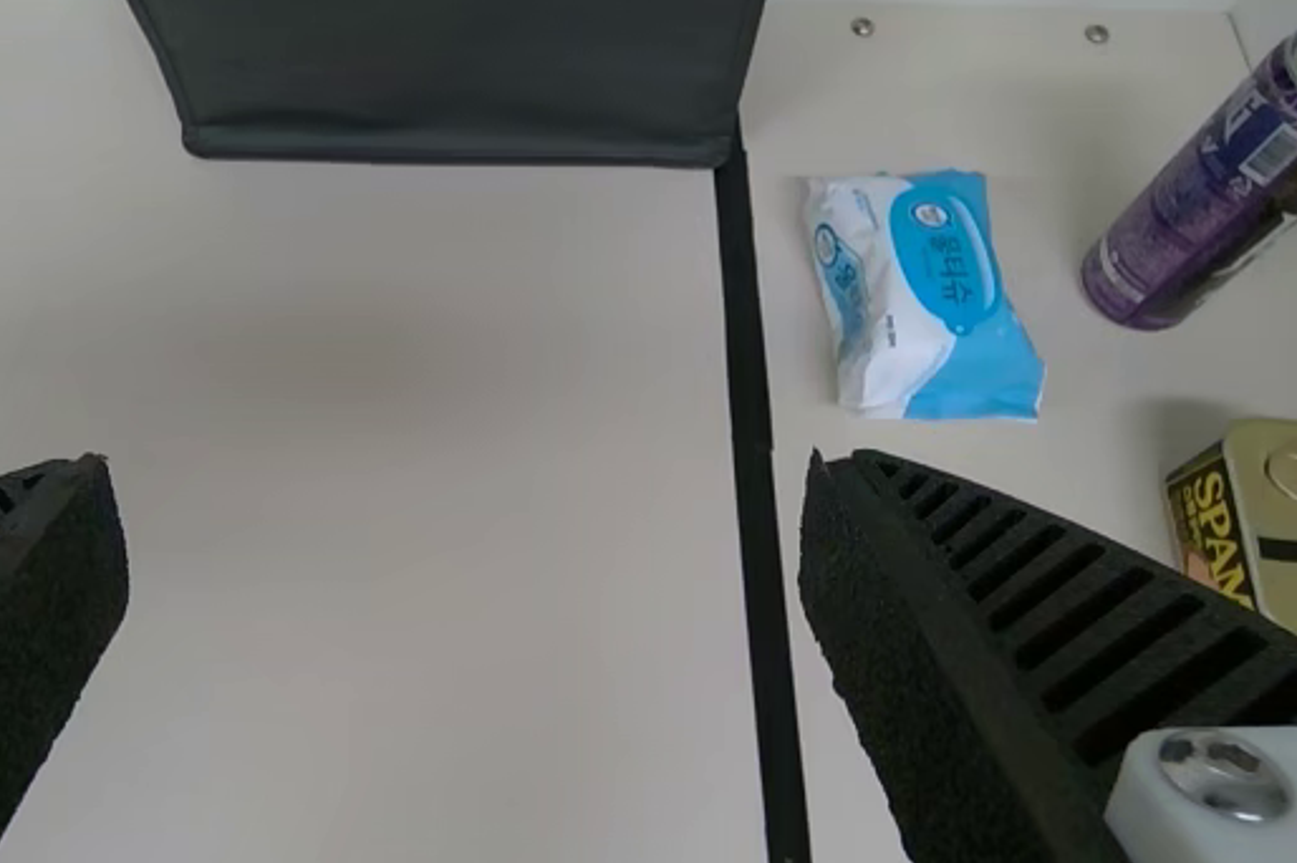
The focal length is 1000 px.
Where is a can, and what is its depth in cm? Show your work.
Position in the image: (1257, 167)
Endpoints: (1191, 138), (1285, 226)
Span in the image = √((1285 − 1191)² + (226 − 138)²) = 129 px
Physical span ≈ 5.3 cm
Depth = focal length × physical span / span in the image = 1000 × 5.3 / 129 = 41.1 cm
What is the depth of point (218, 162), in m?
0.534
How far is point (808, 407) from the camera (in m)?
0.479
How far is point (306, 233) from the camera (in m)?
0.516
